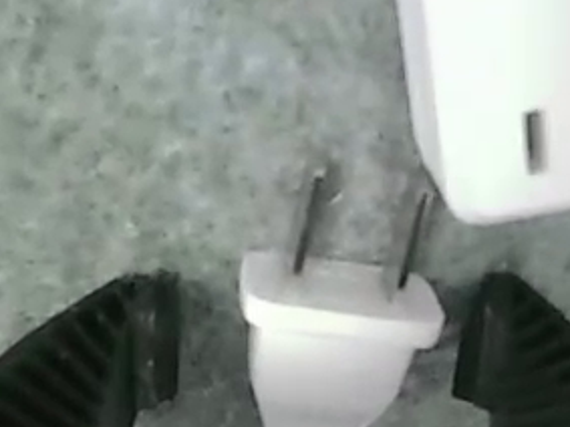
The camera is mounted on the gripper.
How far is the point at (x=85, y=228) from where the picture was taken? 4.5 in
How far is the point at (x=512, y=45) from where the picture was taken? 3.3 in
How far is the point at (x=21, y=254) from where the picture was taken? 4.5 in
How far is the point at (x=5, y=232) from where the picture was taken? 4.4 in
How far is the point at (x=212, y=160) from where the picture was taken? 4.3 in
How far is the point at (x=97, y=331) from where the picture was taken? 4.2 in
